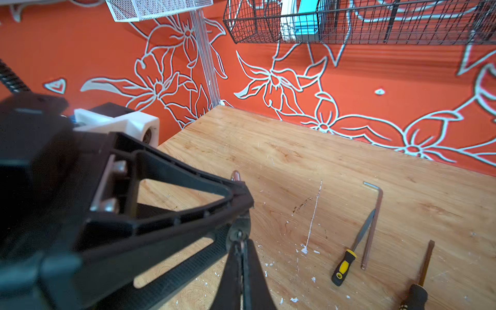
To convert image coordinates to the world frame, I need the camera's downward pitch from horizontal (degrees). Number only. 41
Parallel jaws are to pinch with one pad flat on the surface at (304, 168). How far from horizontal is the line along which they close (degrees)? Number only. 90
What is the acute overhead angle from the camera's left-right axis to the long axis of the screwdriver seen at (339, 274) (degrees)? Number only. 43
